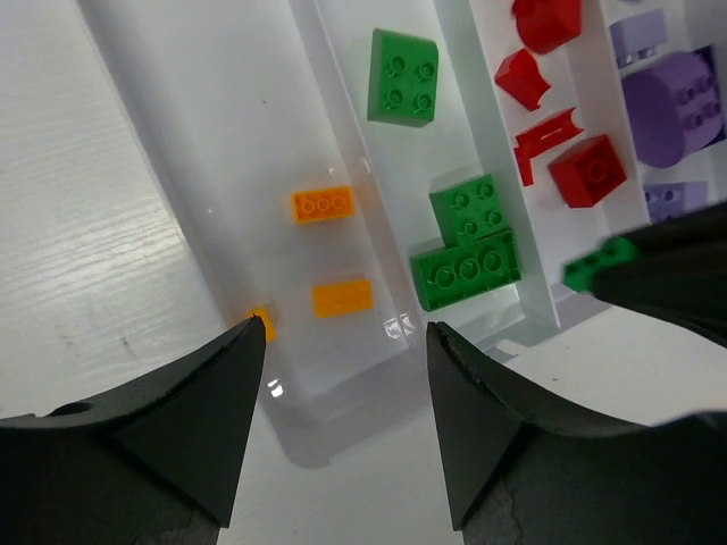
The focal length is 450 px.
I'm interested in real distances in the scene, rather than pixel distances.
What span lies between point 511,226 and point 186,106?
18.7cm

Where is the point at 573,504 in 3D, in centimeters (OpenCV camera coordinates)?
(2.7, 2.9, 5.6)

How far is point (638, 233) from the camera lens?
137mm

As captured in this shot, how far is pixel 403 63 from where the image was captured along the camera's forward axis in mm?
226

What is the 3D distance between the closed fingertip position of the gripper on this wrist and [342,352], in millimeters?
110

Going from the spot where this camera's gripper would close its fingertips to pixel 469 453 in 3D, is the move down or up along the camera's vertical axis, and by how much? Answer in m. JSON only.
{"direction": "down", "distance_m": 0.020}

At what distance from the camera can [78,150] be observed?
0.21m

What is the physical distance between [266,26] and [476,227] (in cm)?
15.2

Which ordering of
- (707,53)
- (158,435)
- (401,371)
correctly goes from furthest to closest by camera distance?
(707,53), (401,371), (158,435)

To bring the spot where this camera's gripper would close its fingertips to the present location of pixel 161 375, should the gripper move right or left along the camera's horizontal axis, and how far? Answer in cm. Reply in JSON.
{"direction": "left", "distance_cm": 3.6}

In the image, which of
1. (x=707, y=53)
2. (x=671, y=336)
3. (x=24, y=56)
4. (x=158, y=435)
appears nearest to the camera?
(x=158, y=435)

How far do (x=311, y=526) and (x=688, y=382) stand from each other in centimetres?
30.3

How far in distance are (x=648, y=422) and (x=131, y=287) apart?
36.8cm

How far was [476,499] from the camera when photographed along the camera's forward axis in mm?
87

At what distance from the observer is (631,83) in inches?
10.72

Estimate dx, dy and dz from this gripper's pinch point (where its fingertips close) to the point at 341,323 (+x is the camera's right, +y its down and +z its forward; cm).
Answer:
(-0.6, 0.9, 10.4)

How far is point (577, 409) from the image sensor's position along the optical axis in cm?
8.0

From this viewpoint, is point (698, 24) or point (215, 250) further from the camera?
point (698, 24)

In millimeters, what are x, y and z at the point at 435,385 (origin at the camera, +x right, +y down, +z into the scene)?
(22, 33, 133)

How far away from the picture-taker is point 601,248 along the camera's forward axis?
144 mm

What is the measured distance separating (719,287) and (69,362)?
0.27 m

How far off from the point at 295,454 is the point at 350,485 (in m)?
0.07

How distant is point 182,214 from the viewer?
22.3 cm

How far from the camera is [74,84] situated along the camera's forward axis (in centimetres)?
20.5

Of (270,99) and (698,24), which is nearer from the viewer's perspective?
(270,99)

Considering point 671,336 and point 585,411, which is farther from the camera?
point 671,336

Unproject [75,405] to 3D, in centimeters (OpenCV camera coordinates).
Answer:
(-5.0, 2.3, 7.7)
